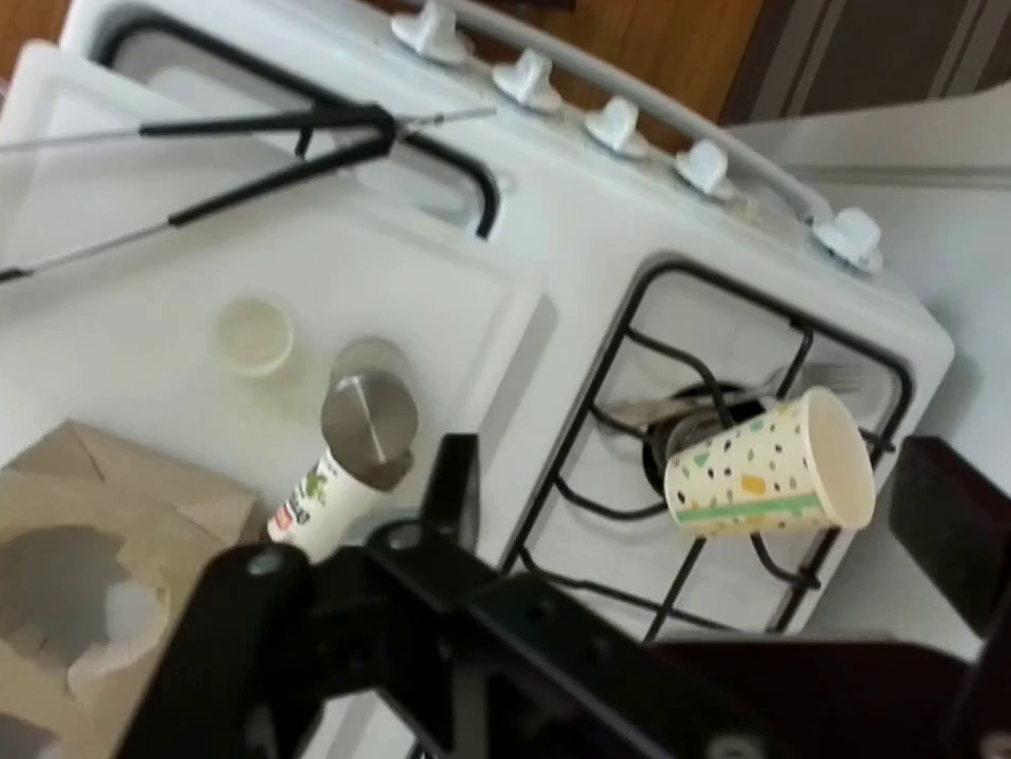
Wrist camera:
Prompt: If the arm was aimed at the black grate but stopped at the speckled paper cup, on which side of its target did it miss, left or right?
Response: right

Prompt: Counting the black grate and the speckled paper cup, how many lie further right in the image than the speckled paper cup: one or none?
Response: none

